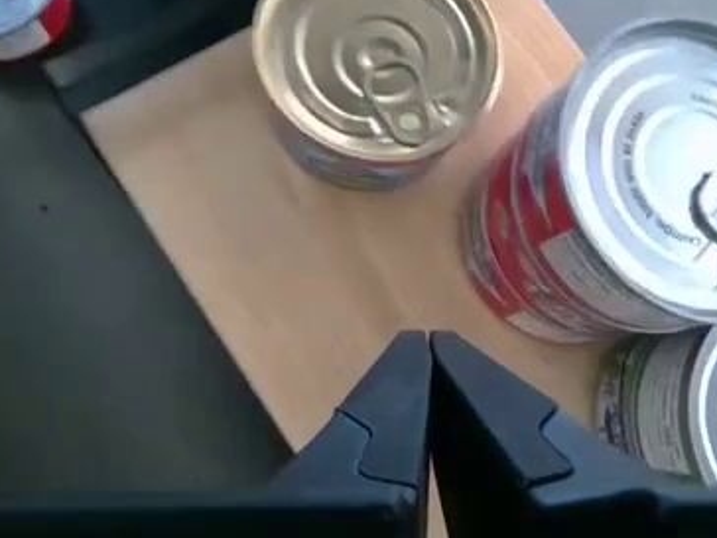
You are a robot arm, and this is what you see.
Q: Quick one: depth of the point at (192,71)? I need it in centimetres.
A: 25.9 centimetres.
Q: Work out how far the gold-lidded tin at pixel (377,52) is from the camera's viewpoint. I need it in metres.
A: 0.217 metres.
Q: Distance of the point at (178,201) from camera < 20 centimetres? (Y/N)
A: N.
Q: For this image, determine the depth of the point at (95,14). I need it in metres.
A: 0.408 metres.
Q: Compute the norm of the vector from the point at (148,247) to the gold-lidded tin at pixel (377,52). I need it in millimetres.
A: 225 millimetres.
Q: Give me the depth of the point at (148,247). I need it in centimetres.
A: 38.8 centimetres.
